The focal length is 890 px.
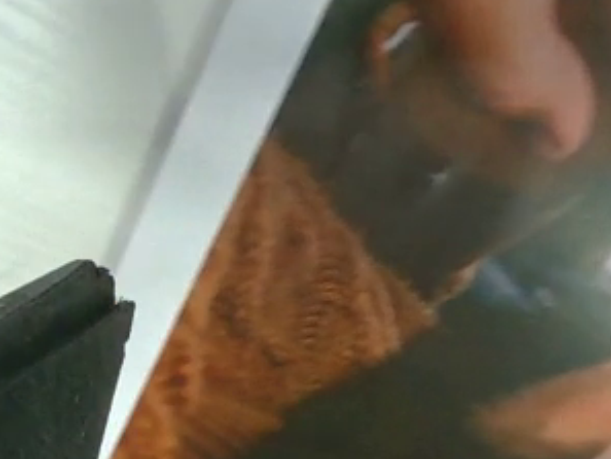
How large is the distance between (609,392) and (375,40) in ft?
0.38

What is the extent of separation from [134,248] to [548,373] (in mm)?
104

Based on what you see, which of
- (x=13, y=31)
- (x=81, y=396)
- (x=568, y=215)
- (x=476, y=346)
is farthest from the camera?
(x=476, y=346)

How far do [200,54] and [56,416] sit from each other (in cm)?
7.5

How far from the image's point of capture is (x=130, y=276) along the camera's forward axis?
0.20 metres

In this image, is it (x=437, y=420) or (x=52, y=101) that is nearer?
(x=52, y=101)

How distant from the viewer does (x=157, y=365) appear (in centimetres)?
21.3

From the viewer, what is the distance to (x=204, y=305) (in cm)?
20.4

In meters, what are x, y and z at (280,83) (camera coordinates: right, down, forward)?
(-0.004, -0.029, 0.174)

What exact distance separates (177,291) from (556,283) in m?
0.09

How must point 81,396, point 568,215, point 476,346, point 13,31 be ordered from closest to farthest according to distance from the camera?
1. point 81,396
2. point 13,31
3. point 568,215
4. point 476,346

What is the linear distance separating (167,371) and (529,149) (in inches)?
3.87

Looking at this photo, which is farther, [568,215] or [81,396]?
[568,215]

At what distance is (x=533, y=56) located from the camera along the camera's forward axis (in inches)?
6.75

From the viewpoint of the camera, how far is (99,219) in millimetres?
191

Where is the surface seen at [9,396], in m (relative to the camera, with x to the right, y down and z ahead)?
(-0.035, 0.020, 0.112)

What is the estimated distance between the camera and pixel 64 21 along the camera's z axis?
16.7 cm

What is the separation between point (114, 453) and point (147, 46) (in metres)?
0.11

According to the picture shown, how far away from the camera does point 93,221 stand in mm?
191

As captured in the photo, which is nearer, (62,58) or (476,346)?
(62,58)

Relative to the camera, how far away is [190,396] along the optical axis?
21.9 centimetres

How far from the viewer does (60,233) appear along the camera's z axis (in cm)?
19.3

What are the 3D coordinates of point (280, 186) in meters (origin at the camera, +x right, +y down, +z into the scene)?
(-0.005, -0.009, 0.187)
